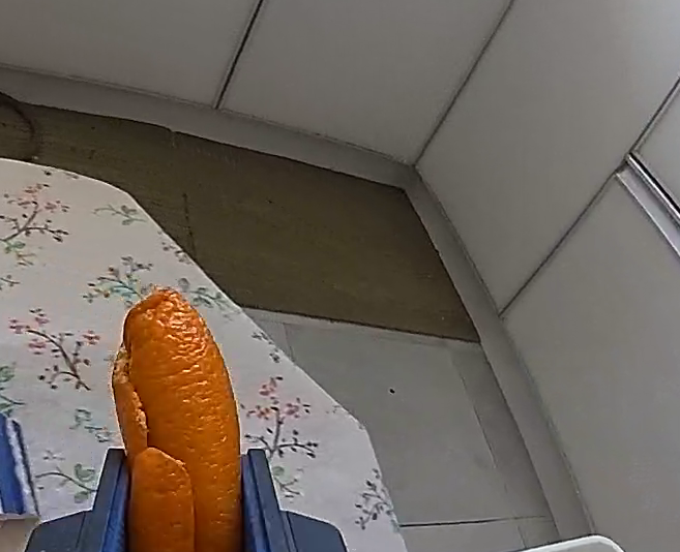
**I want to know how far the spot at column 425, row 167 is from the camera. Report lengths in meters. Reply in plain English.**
Depth: 1.191 meters.

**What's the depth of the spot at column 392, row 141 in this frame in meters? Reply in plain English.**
Close to 1.167 meters.

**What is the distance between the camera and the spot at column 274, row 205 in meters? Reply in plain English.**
It's roughly 1.040 meters from the lens.

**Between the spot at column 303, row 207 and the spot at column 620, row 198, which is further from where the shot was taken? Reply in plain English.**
Looks like the spot at column 303, row 207.

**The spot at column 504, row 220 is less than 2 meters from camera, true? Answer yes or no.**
Yes.

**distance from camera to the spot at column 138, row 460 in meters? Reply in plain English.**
About 0.099 meters from the camera.

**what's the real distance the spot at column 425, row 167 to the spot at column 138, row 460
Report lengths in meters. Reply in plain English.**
About 1.135 meters, straight-line.

